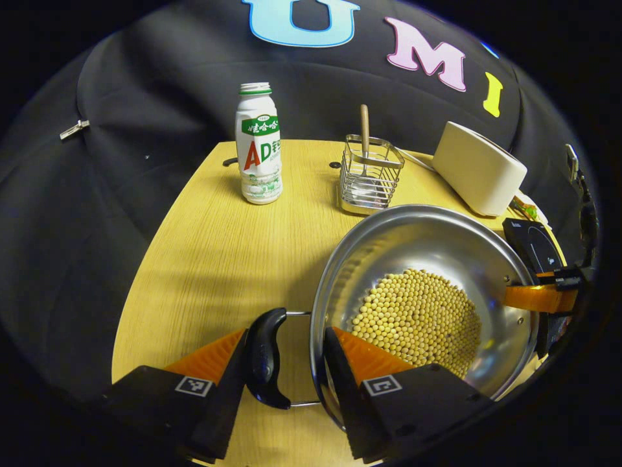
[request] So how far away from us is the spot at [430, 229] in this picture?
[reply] about 21.5 cm
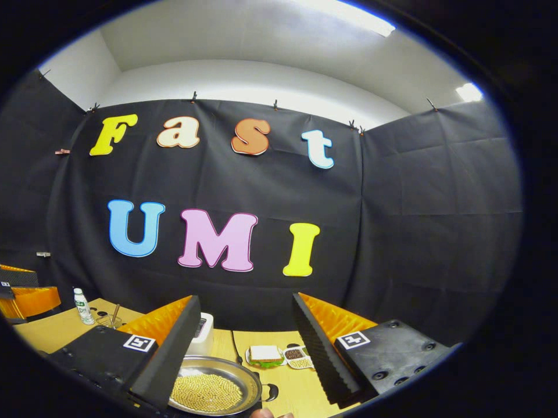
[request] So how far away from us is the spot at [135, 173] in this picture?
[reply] about 72.4 cm
